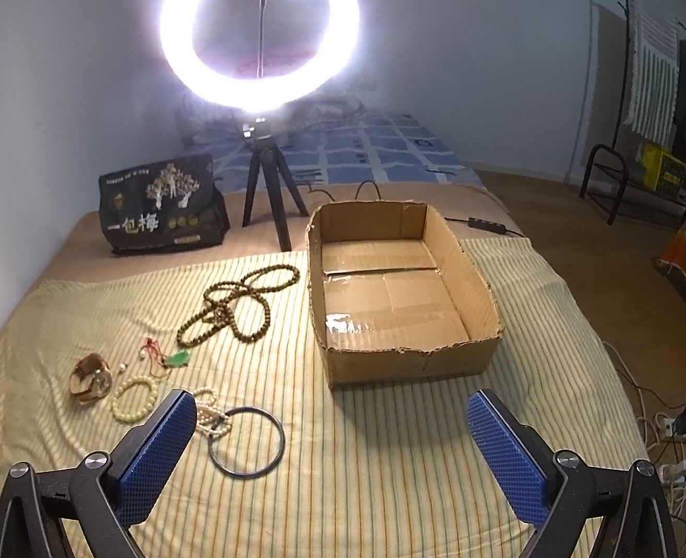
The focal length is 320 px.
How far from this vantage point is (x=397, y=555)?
0.170 m

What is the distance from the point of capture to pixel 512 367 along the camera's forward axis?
0.986 feet

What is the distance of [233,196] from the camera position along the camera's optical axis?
2.138 feet

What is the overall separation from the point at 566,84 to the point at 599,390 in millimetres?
1965

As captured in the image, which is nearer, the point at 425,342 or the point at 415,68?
the point at 425,342

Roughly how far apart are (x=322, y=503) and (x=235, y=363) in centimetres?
16.8

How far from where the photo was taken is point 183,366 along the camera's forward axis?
0.308m

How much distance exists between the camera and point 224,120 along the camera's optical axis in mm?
1076

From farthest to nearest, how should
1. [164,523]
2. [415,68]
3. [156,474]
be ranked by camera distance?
[415,68] → [164,523] → [156,474]

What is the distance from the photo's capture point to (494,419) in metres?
0.085

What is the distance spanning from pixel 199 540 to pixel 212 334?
22.4 cm

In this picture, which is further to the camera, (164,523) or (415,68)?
(415,68)

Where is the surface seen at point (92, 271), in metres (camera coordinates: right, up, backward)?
(-0.450, 0.020, -0.452)

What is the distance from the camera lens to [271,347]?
0.330 m

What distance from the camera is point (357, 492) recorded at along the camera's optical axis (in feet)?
0.698

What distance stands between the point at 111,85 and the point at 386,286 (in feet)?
3.128

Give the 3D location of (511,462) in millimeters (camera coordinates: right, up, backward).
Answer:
(48, -51, -71)

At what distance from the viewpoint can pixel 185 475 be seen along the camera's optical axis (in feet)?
0.708

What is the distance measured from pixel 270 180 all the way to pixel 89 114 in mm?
642

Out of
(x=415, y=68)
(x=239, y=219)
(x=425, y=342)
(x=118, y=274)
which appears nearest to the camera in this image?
(x=425, y=342)

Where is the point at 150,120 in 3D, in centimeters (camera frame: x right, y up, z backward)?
(-65.9, 56.3, -87.4)

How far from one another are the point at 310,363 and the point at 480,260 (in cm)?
28.7

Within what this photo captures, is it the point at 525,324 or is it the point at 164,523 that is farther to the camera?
the point at 525,324
